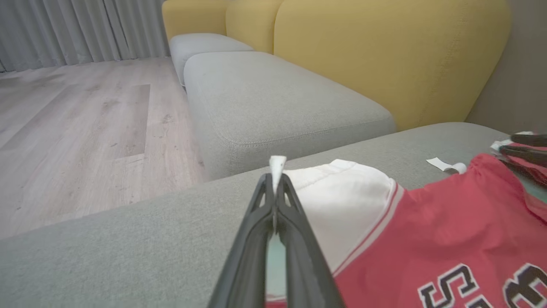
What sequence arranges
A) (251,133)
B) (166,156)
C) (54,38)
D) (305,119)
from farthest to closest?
(54,38) → (166,156) → (305,119) → (251,133)

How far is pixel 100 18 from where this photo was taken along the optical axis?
238.3cm

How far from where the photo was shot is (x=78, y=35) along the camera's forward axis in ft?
7.820

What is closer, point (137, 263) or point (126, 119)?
point (137, 263)

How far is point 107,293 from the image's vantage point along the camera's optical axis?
17.5cm

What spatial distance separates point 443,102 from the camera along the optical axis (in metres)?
0.618

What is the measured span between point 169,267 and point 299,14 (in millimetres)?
1275

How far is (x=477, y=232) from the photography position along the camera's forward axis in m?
0.203

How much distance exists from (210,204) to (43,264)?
178 millimetres

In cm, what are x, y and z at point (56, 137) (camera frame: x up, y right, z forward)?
(13.7, -117.7, 108.0)

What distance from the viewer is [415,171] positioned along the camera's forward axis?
32.1 cm

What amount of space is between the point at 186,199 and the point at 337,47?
2.937 feet

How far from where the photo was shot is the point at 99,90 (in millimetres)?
1713

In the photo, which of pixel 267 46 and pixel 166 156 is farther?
pixel 267 46

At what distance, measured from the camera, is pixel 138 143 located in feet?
3.494

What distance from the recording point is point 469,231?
207 mm

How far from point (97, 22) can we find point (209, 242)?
3.479 metres

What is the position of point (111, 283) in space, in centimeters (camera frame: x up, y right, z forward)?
(-11.0, -14.6, 18.2)

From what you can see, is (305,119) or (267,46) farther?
(267,46)

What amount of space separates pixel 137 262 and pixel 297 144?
385mm

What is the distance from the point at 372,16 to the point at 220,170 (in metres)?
0.744

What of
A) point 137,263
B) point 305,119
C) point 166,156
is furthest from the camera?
point 166,156

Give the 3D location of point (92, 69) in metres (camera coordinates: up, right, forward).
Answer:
(1.061, -2.050, 2.282)
